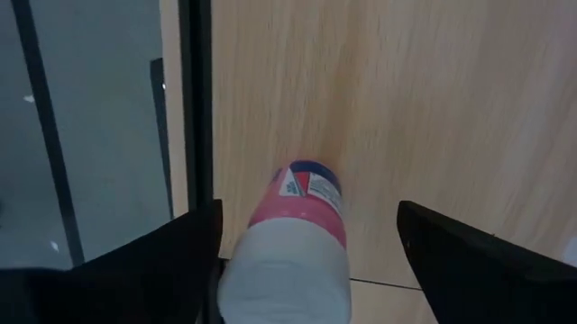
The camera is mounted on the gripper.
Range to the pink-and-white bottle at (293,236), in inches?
3.0
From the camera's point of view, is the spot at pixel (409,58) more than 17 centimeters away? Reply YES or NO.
NO
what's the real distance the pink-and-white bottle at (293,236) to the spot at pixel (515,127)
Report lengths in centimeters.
11.4
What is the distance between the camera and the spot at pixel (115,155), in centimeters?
105.6
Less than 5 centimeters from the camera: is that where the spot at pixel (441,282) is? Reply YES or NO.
NO
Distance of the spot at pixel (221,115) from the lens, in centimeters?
13.9
